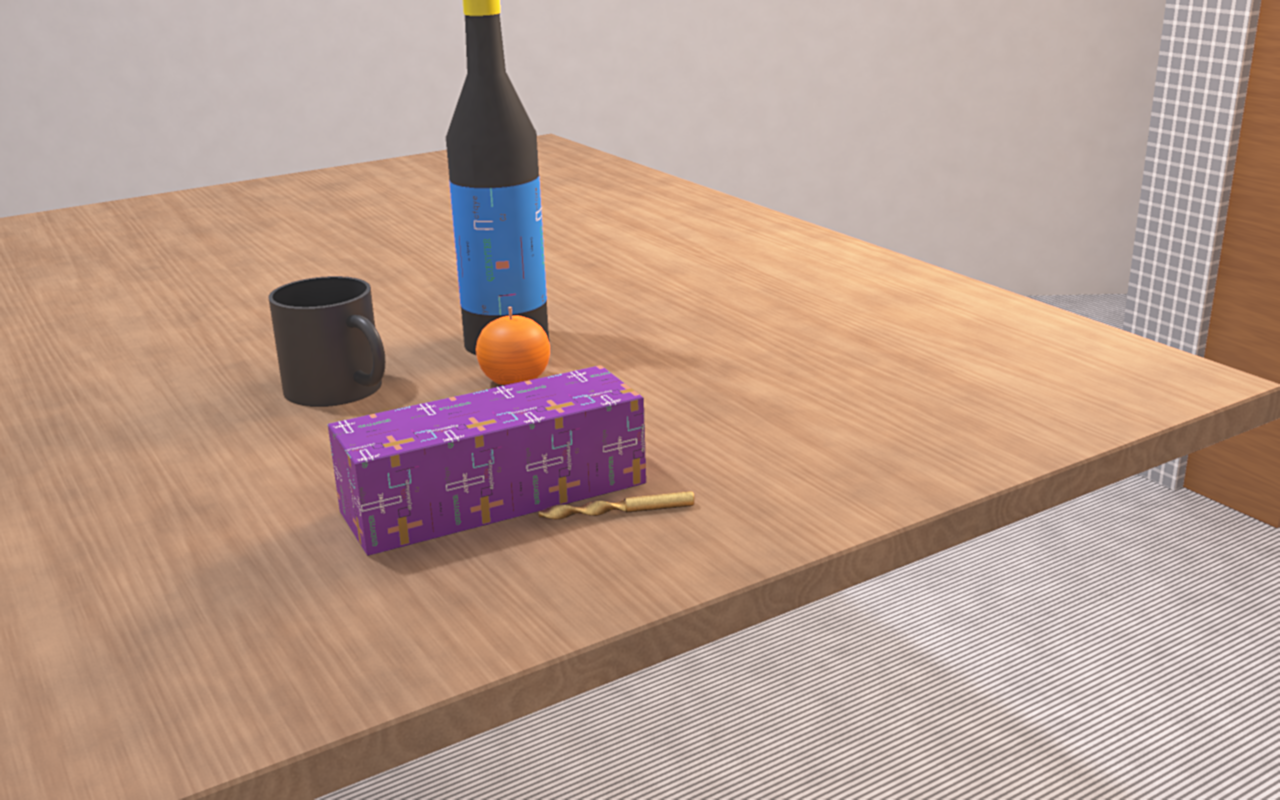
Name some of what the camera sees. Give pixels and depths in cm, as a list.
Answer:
- mug [327,341]: 99.7 cm

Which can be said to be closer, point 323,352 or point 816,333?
point 323,352

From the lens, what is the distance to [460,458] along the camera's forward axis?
0.806m

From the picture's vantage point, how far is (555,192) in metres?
1.624

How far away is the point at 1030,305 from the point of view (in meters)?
1.188

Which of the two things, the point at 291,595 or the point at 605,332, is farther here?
the point at 605,332

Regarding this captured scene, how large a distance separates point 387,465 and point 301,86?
129.84 inches

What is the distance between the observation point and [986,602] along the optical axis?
2437mm

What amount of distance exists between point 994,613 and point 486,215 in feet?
5.456

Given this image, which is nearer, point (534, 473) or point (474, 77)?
point (534, 473)

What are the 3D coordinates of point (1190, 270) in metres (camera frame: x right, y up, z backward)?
(1.147, 0.270, -2.652)

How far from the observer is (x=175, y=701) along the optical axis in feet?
2.194

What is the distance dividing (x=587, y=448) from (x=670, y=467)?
8.0 cm

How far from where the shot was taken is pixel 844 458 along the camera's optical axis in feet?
2.977

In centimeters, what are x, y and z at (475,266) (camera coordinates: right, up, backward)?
(-13.9, 11.3, -107.4)

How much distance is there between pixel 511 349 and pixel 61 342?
0.458 meters

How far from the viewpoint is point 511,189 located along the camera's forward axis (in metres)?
1.047

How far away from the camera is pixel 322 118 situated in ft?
12.636
